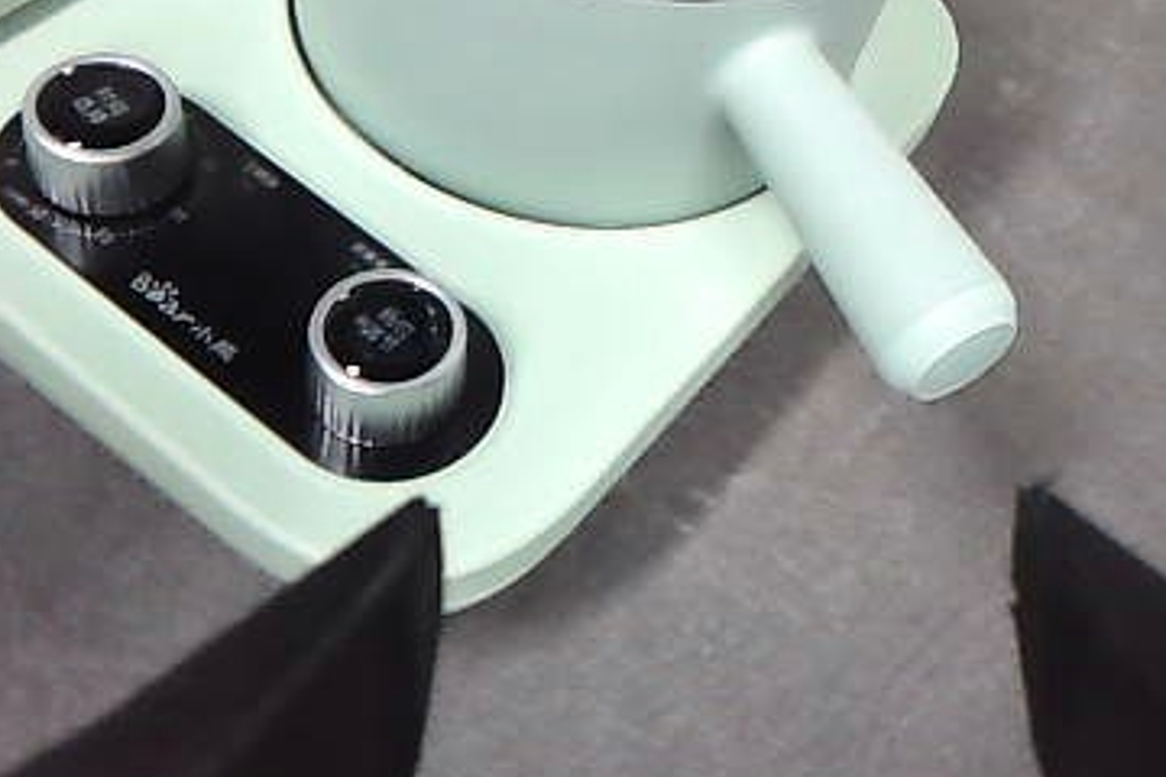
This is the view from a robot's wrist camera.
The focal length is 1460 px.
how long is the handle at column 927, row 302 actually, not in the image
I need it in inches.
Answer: approx. 3.4 in
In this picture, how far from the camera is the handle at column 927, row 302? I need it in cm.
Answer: approx. 28.4 cm
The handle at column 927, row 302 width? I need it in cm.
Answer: approx. 2.7 cm
